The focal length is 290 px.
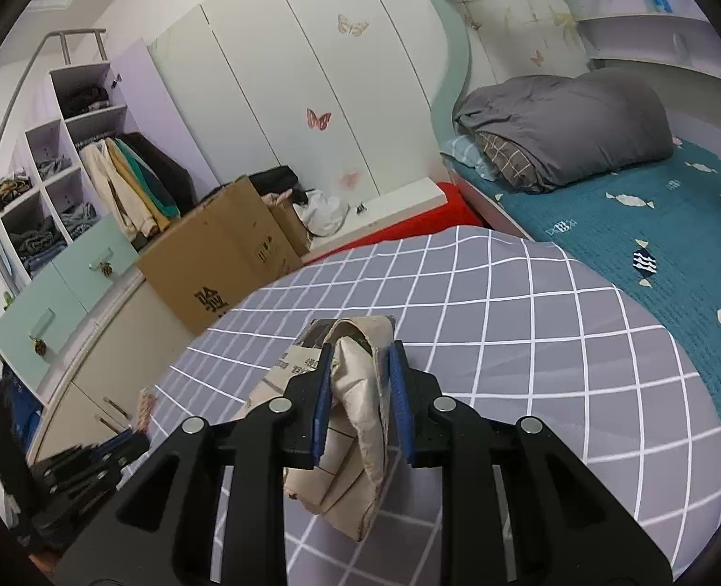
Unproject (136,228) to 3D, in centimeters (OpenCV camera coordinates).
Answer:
(-90.2, -24.7, 87.8)

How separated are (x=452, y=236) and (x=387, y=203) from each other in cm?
105.5

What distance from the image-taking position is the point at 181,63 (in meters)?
0.889

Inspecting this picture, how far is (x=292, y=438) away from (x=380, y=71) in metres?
1.417

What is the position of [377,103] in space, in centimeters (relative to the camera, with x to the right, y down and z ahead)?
(8.0, -87.1, 112.2)

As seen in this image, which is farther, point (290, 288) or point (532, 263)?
point (290, 288)

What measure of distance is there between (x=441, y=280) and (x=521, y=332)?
8.8 centimetres

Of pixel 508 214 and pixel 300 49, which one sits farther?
pixel 300 49

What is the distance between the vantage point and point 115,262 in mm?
794

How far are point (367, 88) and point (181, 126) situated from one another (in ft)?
3.111

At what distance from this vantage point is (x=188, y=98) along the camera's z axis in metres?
1.017

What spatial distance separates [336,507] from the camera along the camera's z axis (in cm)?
9.8

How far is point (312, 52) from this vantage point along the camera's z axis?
0.955 m

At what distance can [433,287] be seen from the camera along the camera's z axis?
23.1 centimetres

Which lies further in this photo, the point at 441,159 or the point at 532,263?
the point at 441,159

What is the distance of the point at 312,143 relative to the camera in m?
1.233

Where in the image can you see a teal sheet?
(641, 233)

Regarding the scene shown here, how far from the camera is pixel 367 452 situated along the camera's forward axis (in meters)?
0.099
